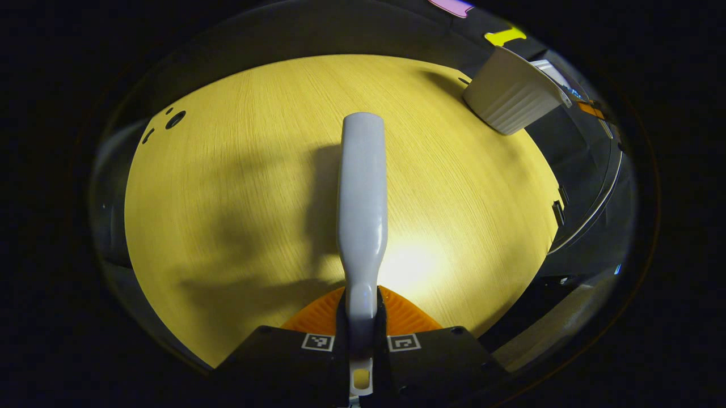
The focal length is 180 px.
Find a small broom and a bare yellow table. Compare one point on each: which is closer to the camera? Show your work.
Small broom: pixel (362, 204), depth ≈ 10.2 cm
Bare yellow table: pixel (227, 199), depth ≈ 15.8 cm
Comparison: 10.2 < 15.8
Closer: small broom
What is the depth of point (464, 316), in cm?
16.9
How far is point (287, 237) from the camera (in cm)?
16.3
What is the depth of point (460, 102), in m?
0.291
